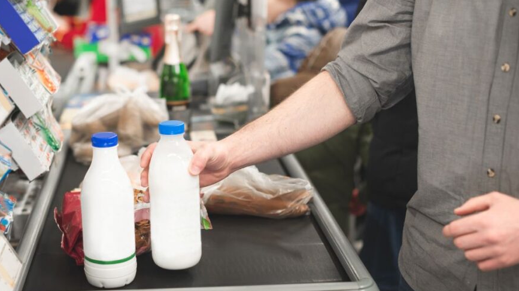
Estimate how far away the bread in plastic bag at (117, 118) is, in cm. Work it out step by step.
Edges: (69, 138), (168, 116)
Actual size ≈ 35.6 cm
Size in pixels = √((168 − 69)² + (138 − 116)²) = 101 px
Focal length ≈ 610 px
Depth = focal length × actual size / size in pixels = 610 × 35.6 / 101 = 215.0 cm
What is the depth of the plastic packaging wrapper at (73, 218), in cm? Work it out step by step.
Edges: (64, 252), (202, 201)
Actual size ≈ 32.8 cm
Size in pixels = √((202 − 64)² + (252 − 201)²) = 147 px
Depth = focal length × actual size / size in pixels = 610 × 32.8 / 147 = 136.1 cm
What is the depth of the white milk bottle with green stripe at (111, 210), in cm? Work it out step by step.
Edges: (105, 131), (110, 288)
Actual size ≈ 30.0 cm
Size in pixels = √((110 − 105)² + (288 − 131)²) = 157 px
Depth = focal length × actual size / size in pixels = 610 × 30.0 / 157 = 116.6 cm
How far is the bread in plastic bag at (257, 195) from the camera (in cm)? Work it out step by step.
Edges: (202, 189), (312, 197)
Actual size ≈ 29.3 cm
Size in pixels = √((312 − 202)² + (197 − 189)²) = 110 px
Depth = focal length × actual size / size in pixels = 610 × 29.3 / 110 = 162.5 cm
